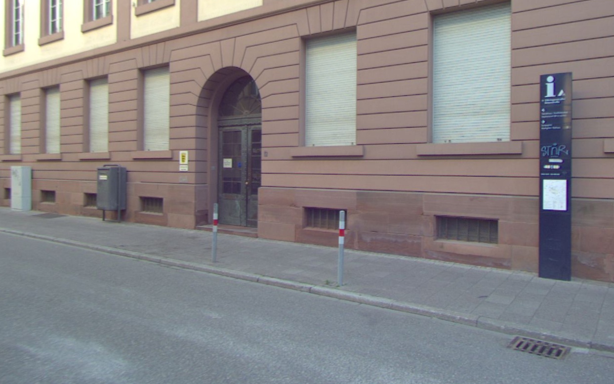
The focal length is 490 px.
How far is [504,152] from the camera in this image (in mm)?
7764

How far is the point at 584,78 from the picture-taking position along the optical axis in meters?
7.09

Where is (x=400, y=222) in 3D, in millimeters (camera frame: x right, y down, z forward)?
(1622, 499, 8713)

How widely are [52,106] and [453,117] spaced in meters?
13.4

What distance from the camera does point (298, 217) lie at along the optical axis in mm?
9951

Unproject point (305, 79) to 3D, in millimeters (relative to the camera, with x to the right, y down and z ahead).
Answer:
(-36, -2221, 9987)

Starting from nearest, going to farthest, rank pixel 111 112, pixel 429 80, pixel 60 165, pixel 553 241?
pixel 553 241, pixel 429 80, pixel 111 112, pixel 60 165

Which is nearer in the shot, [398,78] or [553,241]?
[553,241]

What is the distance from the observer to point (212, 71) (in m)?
11.3

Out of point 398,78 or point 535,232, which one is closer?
point 535,232

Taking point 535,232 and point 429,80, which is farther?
point 429,80

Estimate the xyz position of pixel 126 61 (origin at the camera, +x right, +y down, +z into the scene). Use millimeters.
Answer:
(-4964, -3456, 13112)

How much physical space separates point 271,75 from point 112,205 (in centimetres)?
582

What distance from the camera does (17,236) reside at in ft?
36.4

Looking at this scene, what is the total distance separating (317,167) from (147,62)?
596 centimetres

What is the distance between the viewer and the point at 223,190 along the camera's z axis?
40.0 feet

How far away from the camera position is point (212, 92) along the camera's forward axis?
11.8 meters

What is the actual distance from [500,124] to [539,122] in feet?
2.15

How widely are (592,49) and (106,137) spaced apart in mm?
12251

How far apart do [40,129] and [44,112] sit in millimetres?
583

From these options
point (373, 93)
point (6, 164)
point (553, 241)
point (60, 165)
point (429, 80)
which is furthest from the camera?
point (6, 164)

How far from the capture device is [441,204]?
27.1 ft

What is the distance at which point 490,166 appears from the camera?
789cm
